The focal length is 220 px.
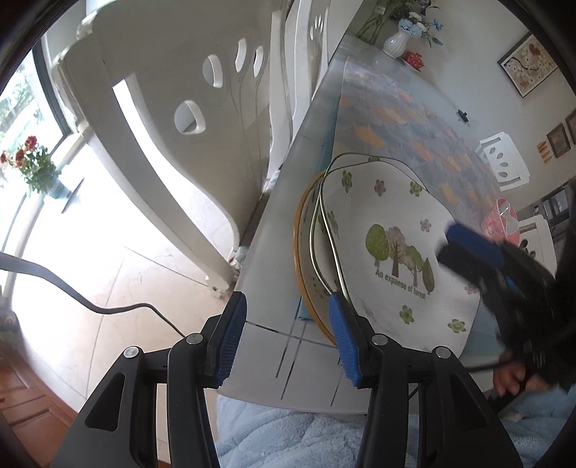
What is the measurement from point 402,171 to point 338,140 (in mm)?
87

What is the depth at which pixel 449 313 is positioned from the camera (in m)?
0.151

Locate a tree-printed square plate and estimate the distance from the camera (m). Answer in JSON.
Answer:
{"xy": [392, 216], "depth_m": 0.181}

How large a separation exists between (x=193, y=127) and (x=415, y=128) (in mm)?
405

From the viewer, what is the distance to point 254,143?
1.086ft

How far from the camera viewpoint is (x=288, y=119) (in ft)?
1.345

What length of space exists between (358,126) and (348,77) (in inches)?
7.02

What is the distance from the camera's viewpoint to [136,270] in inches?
30.40

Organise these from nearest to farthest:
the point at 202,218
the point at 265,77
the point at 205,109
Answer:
the point at 205,109 → the point at 265,77 → the point at 202,218

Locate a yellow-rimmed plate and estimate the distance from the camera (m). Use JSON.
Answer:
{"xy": [306, 259], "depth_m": 0.143}

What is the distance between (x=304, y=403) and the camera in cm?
14.8

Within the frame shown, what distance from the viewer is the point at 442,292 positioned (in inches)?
6.41

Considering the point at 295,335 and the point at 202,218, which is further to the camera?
the point at 202,218

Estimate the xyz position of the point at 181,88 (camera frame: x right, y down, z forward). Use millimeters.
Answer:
(-86, -127, 136)

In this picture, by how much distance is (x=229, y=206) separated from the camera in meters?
0.313

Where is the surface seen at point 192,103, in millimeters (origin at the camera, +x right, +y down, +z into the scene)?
(-86, -127, 163)

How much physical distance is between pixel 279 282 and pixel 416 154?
1.032ft

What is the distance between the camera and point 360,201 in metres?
0.174

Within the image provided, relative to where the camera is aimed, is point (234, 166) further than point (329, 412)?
Yes
